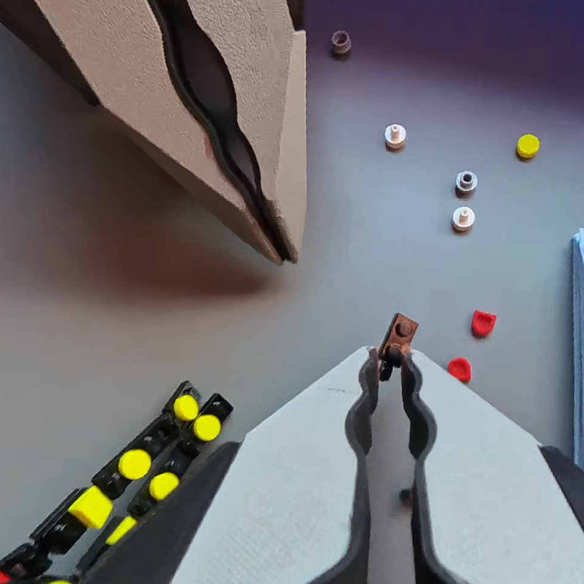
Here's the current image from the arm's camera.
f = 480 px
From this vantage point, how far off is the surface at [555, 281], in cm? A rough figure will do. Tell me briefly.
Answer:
Measured from the camera, the surface at [555, 281] is 17 cm away.
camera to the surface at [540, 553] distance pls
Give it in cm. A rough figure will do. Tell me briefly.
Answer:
The surface at [540, 553] sits 6 cm from the camera.
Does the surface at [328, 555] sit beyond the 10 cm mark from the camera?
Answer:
nope
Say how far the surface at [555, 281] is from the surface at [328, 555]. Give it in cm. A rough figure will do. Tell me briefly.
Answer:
As the crow flies, the surface at [555, 281] to the surface at [328, 555] is 14 cm.
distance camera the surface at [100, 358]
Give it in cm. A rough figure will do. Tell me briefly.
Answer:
The depth of the surface at [100, 358] is 19 cm.
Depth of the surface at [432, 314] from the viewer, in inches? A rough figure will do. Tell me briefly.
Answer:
From where the picture was taken, the surface at [432, 314] is about 7 in away.
